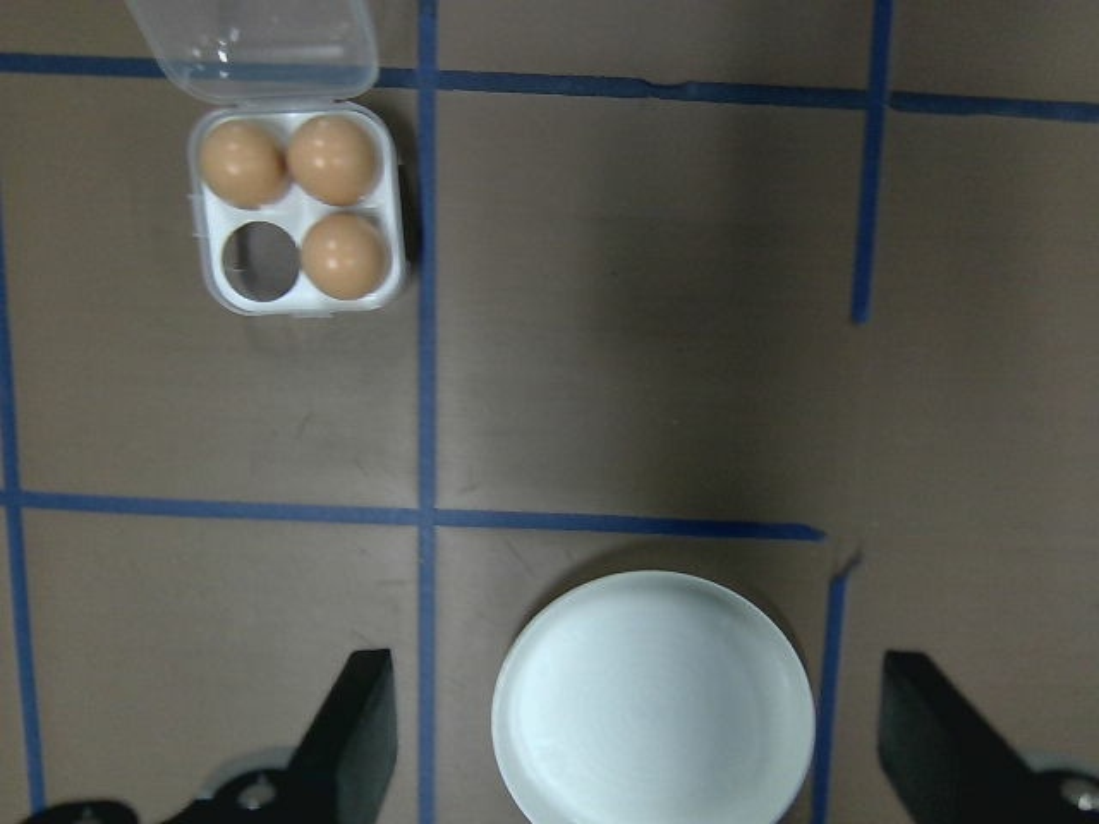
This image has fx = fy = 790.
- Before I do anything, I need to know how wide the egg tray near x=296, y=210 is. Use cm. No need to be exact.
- 10 centimeters
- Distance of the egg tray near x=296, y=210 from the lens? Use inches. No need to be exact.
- 16 inches
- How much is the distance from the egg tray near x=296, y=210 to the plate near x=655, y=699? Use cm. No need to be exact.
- 34 centimeters
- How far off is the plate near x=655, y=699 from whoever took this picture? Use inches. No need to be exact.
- 18 inches
